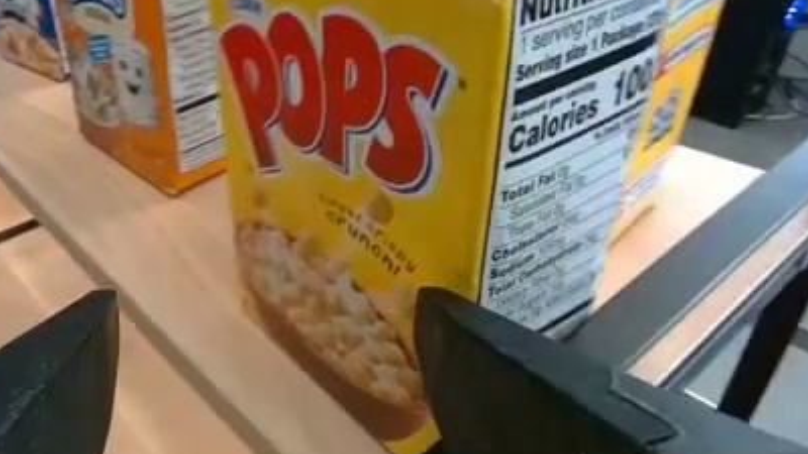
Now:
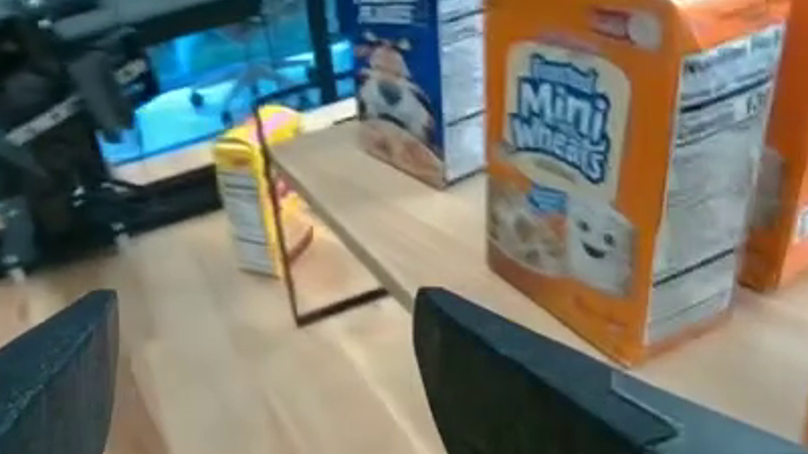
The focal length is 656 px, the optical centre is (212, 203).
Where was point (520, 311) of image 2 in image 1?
[99, 166]
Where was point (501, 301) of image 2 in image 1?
[86, 161]
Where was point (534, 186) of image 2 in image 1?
[89, 38]
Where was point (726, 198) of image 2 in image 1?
hidden
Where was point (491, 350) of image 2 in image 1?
on the gripper
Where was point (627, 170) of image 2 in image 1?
out of view
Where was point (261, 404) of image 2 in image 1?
out of view
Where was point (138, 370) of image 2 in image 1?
out of view
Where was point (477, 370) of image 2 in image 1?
on the gripper
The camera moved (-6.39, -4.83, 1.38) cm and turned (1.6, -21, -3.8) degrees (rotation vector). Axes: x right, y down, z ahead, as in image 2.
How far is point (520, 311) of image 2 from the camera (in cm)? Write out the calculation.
In image 1: (99, 166)
Lens distortion: small
Corrected for the turn = (99, 166) rotated by (-1.6, 21, 3.8) degrees = (344, 185)
Disparity in x = 344 - 520 = -176 px
Pixels from centre = 344 - 212 = 132 px
Depth = (focal length · move right - pixels from centre · move ahead) / disparity = (656 · (-6.39) - 132 · 1.38) / (-176) = (-4191.84 - 182.16) / (-176) = -4374 / (-176) = 24.9 cm
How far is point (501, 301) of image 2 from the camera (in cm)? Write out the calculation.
In image 1: (86, 161)
Lens distortion: small
Corrected for the turn = (86, 161) rotated by (-1.6, 21, 3.8) degrees = (331, 179)
Disparity in x = 331 - 501 = -170 px
Pixels from centre = 331 - 212 = 119 px
Depth = (focal length · move right - pixels from centre · move ahead) / disparity = (656 · (-6.39) - 119 · 1.38) / (-170) = (-4191.84 - 164.22) / (-170) = -4356.06 / (-170) = 25.6 cm
